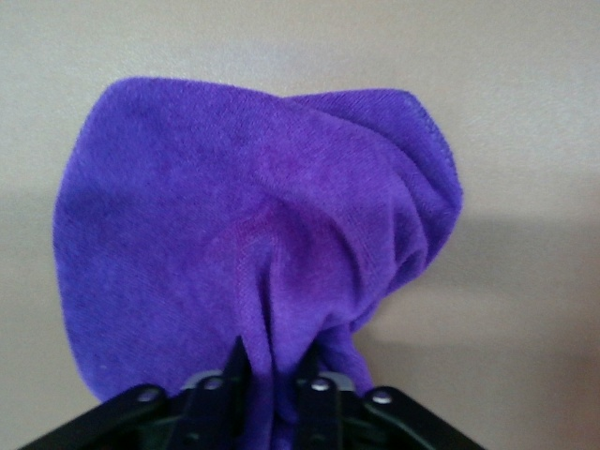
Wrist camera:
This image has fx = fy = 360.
distance from camera to the cloth near (x=252, y=226) in inches?
5.4

Distance of pixel (x=427, y=348) from camera < 5in?
No.

please estimate depth for pixel (x=389, y=114)
In inches, please.
5.7

Find the depth of pixel (x=19, y=52). In inches, please.
6.3

How far does the camera sit from pixel (x=397, y=59) in inches?
5.9

What distance is pixel (x=153, y=91) from the camera at in inches?
5.7

Straight-line distance, the cloth near (x=252, y=226) to pixel (x=427, y=348) in inches?
4.0

